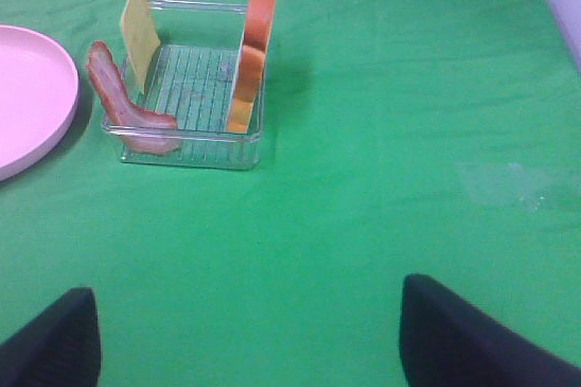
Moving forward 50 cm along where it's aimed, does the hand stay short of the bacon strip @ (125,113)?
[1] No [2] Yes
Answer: 1
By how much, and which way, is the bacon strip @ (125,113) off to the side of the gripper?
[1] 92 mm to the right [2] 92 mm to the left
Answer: 2
